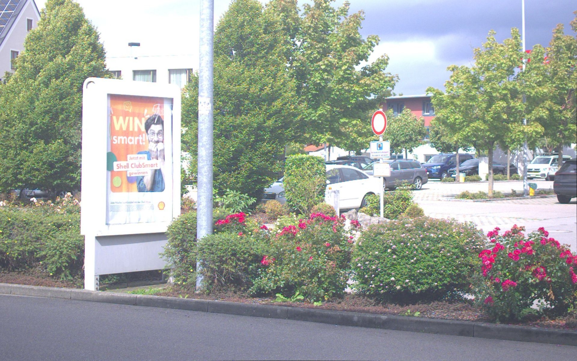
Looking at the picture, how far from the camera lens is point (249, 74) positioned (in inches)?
1050

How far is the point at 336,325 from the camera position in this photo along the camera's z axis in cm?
1007

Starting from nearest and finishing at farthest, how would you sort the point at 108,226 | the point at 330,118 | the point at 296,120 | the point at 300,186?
the point at 108,226 < the point at 300,186 < the point at 296,120 < the point at 330,118

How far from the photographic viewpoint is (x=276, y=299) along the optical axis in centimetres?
1179

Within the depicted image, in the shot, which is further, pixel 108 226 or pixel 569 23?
pixel 569 23

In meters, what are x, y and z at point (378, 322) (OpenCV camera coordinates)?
(0.88, 1.38, 9.85)

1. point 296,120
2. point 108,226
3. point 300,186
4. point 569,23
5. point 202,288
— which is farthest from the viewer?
point 569,23

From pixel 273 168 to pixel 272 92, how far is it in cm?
196

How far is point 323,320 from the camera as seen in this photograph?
400 inches

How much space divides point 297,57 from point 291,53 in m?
3.89

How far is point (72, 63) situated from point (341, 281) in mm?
23531

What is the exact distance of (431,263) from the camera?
10.2 m

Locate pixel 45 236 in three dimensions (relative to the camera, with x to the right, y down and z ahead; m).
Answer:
(-3.27, 0.79, 13.95)

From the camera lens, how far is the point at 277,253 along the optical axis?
466 inches

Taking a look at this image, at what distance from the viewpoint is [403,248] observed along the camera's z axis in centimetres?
1025

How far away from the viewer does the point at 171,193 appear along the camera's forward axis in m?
13.8

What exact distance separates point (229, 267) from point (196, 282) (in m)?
1.26

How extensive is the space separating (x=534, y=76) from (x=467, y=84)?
8.38ft

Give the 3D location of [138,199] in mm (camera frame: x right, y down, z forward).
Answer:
(-1934, 296, 13414)

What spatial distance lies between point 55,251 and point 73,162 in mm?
18883

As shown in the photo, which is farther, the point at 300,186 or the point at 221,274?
the point at 300,186

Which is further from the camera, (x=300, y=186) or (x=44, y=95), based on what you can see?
(x=44, y=95)

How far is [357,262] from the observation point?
11001 mm
